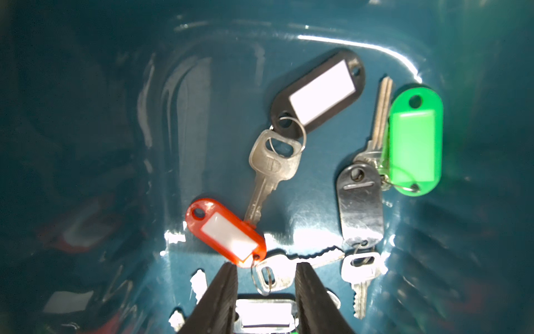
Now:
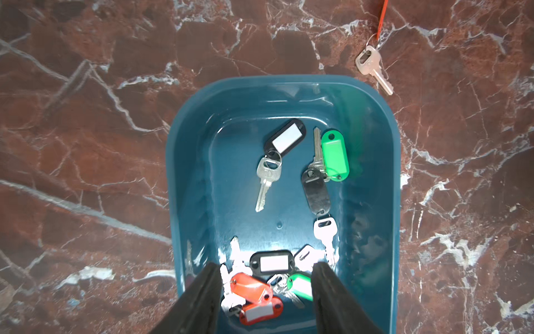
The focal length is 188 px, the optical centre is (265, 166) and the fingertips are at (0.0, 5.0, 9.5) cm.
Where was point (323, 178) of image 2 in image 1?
[380, 184]
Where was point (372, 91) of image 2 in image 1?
out of view
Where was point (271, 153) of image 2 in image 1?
[284, 122]
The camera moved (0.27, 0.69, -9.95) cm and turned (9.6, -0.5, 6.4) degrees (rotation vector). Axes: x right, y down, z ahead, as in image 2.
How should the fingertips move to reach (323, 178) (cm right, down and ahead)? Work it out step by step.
In image 1: (380, 184)
Lens distortion: small
Corrected for the turn = (380, 184) rotated by (-9.6, 0.5, -6.4) degrees = (388, 203)
Shift in x = 388 − 323 = 65 px
Pixels from centre = 388 − 265 = 123 px
Depth = (focal length × move right − pixels from centre × move ahead) / shift = (188 × 0.27 − 123 × (-9.95)) / 65 = (50.76 − (-1223.85)) / 65 = 1274.61 / 65 = 19.6 cm
Right of the camera = (x − centre x) × depth / focal length = (323 − 265) × 19.6 / 188 = 6.0 cm
Down from the camera = (y − centre y) × depth / focal length = (178 − 166) × 19.6 / 188 = 1.3 cm
From the fingertips = (right, down, depth) − fingertips = (6.0, 1.3, 19.6) − (0.0, 5.0, 9.5) = (6.0, -3.7, 10.1) cm
Would closing now pinch that exact spot? no
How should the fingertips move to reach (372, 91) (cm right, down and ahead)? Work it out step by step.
In image 1: out of view, so can't triangulate
Depth ≈ 13.1 cm
Right of the camera ≈ 7.5 cm
Down from the camera ≈ -4.9 cm
From the fingertips = (right, down, depth) − fingertips = (7.5, -4.9, 13.1) − (0.0, 5.0, 9.5) = (7.5, -9.9, 3.6) cm
Would closing now pinch that exact spot? no
